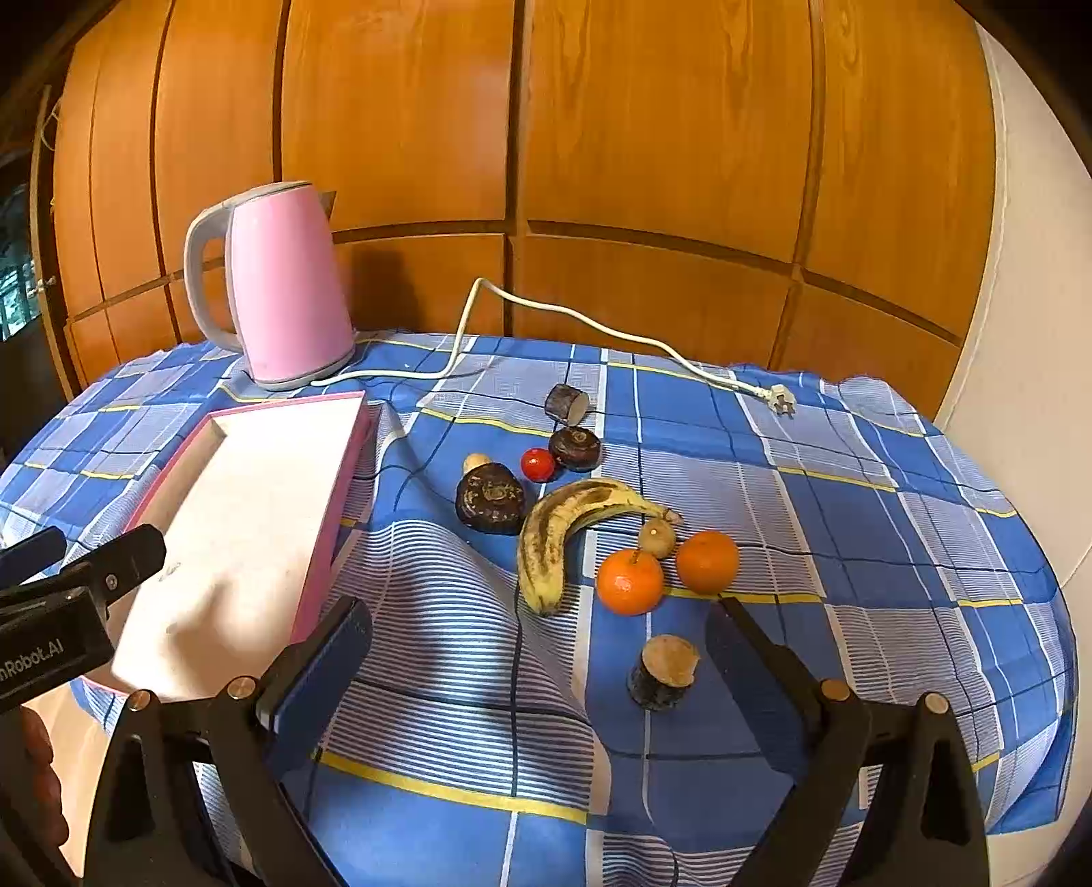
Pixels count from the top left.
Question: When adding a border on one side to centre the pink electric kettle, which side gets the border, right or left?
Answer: left

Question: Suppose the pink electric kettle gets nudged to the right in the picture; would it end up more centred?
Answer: yes

